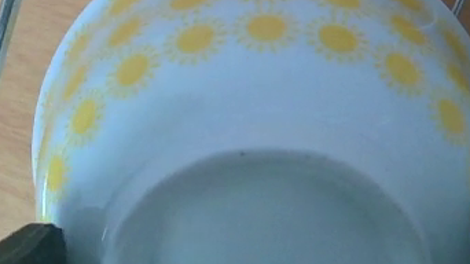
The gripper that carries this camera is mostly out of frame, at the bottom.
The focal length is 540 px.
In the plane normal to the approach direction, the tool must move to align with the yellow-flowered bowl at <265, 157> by 0.001m left and 0.026m up.
